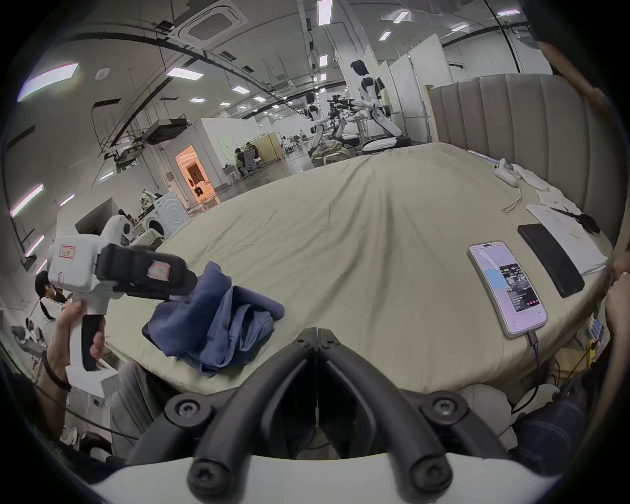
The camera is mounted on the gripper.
1. Estimate the distance that separates the point at <277, 123> and the crumpled blue short-sleeved shirt located at <219, 324>.
845.7 cm
2. Distance to the point at <281, 222> exceeds distance to the point at <458, 328> by how much?
35.8 cm
3. What's the range from the camera to the point at <157, 173>?
520.4 cm
